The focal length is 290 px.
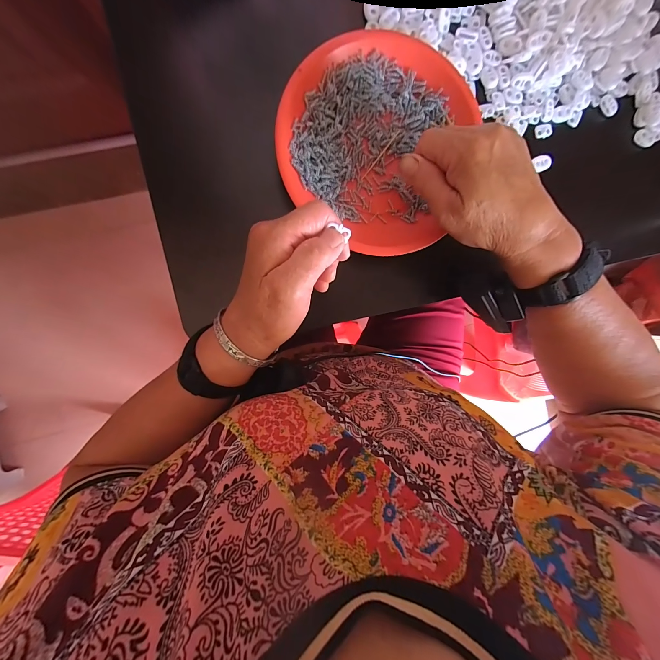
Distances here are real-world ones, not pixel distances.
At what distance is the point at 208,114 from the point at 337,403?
0.49 meters

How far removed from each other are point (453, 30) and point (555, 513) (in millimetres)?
422

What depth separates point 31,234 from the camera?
1107 mm

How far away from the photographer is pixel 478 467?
183mm

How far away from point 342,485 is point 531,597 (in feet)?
0.33

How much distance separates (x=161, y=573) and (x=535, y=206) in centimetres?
32.2

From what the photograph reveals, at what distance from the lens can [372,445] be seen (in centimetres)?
20.3

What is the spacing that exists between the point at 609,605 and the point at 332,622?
0.12m

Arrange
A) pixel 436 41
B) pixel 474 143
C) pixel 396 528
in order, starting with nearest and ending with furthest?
1. pixel 396 528
2. pixel 474 143
3. pixel 436 41

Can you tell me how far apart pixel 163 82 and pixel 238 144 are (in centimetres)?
12.6

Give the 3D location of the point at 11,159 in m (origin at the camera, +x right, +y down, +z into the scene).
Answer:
(-1.198, -0.642, 1.095)

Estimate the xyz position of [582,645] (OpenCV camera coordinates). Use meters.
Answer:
(0.109, 0.136, 0.126)

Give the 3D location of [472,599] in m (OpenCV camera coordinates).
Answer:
(0.066, 0.124, 0.134)

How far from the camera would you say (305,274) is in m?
0.18

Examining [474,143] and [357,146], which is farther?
[357,146]

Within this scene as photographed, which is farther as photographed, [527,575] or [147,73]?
[147,73]

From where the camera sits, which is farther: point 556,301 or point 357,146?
point 357,146

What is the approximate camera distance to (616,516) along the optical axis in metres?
0.18

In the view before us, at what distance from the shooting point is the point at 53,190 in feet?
4.26

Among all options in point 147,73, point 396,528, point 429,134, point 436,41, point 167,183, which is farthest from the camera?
point 167,183

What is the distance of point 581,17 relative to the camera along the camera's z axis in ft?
0.94

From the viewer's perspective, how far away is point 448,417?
219 millimetres

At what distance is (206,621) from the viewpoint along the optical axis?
12.5cm
